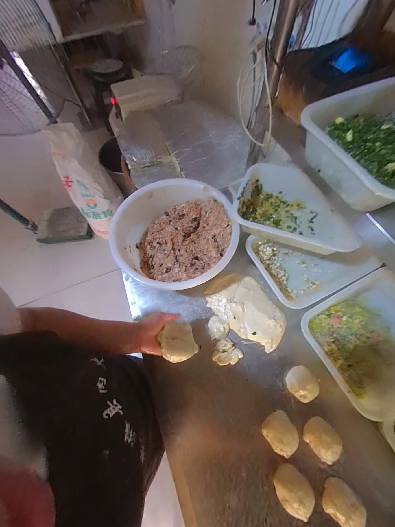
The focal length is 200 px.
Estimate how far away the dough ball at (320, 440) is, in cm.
45.0
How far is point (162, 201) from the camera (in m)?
0.58
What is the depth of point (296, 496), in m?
0.40
